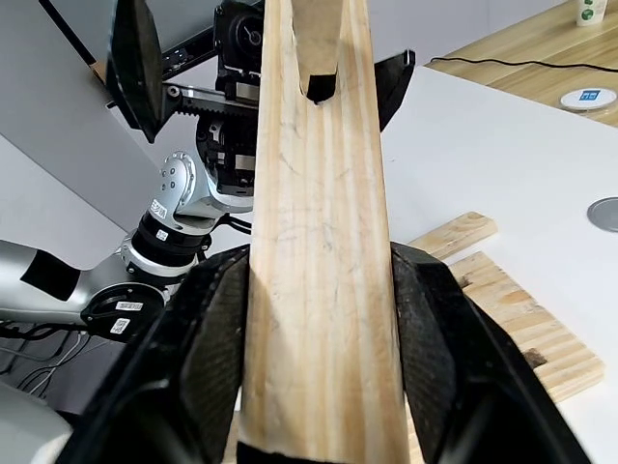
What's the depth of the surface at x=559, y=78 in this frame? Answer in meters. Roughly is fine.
Approximately 0.57 meters.
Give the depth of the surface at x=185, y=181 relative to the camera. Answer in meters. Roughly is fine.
Approximately 0.24 meters.
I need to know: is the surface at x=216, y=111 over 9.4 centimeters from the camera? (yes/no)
Yes.
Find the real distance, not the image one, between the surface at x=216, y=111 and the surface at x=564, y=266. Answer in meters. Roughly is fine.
Approximately 0.35 meters.
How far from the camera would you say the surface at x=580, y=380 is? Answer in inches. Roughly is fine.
Approximately 8 inches.
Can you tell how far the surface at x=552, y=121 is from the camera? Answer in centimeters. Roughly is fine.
Approximately 47 centimeters.
